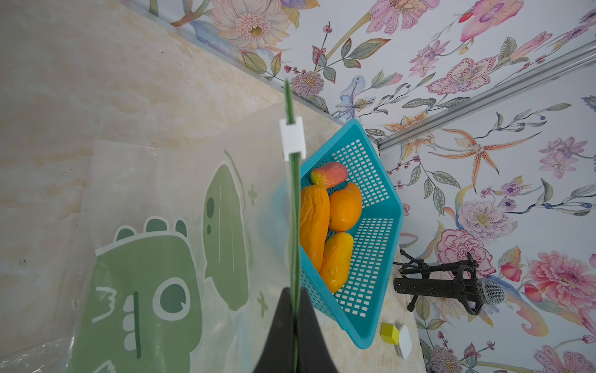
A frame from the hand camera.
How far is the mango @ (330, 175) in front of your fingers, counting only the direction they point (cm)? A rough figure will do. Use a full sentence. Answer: The along-axis distance from the fingertips to the mango @ (330, 175) works out to 35 cm.
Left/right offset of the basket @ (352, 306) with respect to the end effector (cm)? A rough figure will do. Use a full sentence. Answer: For the fingers to line up with the basket @ (352, 306), the hand should shift 10 cm to the right.
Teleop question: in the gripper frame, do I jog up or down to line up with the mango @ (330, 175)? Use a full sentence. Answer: In the end effector's frame, pointing straight at the mango @ (330, 175) requires the gripper to move down.
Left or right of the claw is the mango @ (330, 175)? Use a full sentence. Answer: To grasp the mango @ (330, 175), the jaws have to slide right.
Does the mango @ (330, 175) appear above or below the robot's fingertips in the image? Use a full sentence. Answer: In the image, the mango @ (330, 175) is above the robot's fingertips.
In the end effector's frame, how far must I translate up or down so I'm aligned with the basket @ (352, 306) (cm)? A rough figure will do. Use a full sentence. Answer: The up/down offset of the basket @ (352, 306) from the tool axis, in the tool frame, is 27 cm down.
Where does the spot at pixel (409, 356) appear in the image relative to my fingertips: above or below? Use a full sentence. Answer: In the image, the spot at pixel (409, 356) is below the fingertips.
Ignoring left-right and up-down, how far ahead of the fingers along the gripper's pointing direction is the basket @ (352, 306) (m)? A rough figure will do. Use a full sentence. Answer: Measured along the approach axis, the fingertips are short of the basket @ (352, 306) by 0.18 m.
